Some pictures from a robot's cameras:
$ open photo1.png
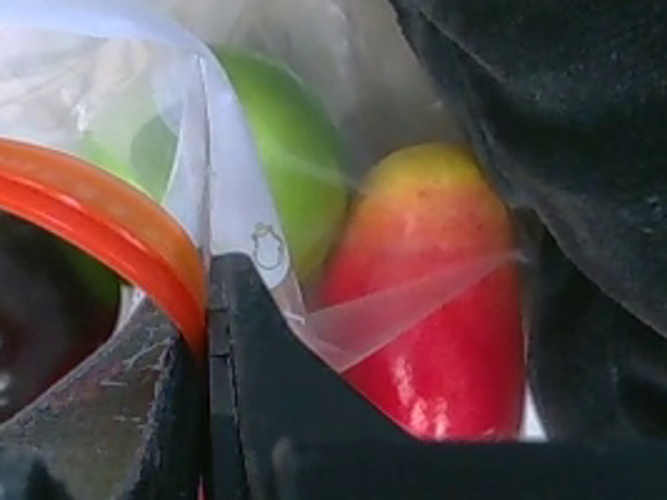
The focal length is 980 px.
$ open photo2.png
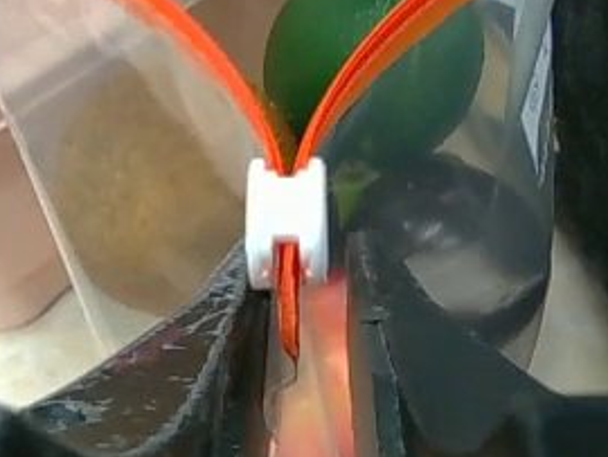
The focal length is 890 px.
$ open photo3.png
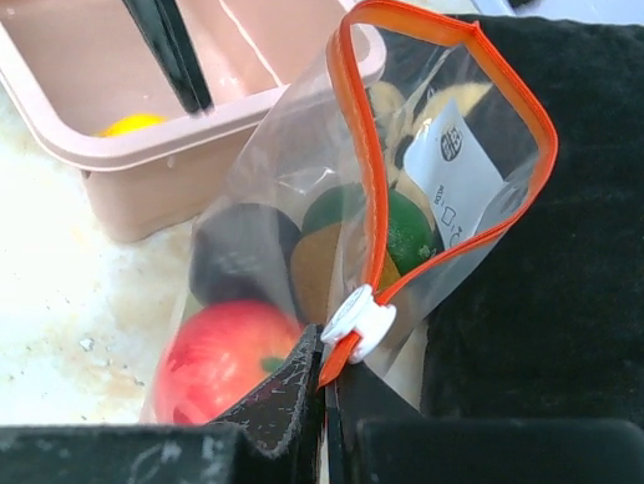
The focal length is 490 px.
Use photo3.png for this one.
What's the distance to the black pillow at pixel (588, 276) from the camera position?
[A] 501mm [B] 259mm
[B]
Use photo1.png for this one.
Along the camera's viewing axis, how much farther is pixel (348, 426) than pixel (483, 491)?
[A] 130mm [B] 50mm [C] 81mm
[B]
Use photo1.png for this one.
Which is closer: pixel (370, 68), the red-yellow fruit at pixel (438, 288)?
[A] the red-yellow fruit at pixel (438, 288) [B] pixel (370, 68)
[A]
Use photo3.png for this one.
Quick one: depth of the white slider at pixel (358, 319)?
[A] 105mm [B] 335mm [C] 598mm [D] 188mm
[A]
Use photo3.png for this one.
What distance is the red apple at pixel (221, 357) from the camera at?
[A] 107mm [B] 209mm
[B]
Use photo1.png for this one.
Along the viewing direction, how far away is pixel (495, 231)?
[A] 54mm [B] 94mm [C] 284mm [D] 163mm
[C]
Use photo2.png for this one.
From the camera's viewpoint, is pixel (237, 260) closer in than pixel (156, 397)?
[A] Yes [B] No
[B]
